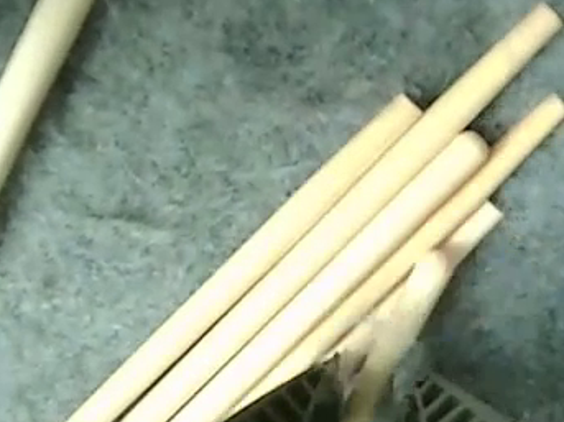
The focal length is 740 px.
Q: Taking depth into account, what's the distance between the surface at [402, 32] and the surface at [221, 96]?
A: Approx. 2.7 centimeters
Q: Taking depth into account, what's the distance between the surface at [267, 324] and the surface at [17, 256]?
A: Approx. 4.0 centimeters
Q: Taking depth into account, what's the distance between the surface at [492, 128] and the surface at [329, 102]?
A: Approx. 2.3 centimeters
Q: Can you tell how far the surface at [221, 96] is from the camera?
A: Approx. 10.7 centimeters
